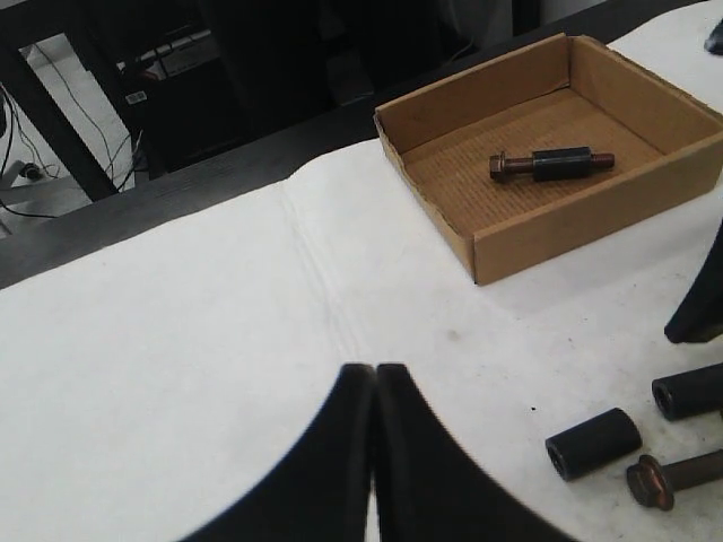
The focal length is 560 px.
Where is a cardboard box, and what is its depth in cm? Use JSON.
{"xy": [563, 90], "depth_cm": 42.7}
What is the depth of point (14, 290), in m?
0.415
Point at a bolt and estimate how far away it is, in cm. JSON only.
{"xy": [653, 482], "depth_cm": 21.7}
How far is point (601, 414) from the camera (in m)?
0.240
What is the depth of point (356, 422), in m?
0.089
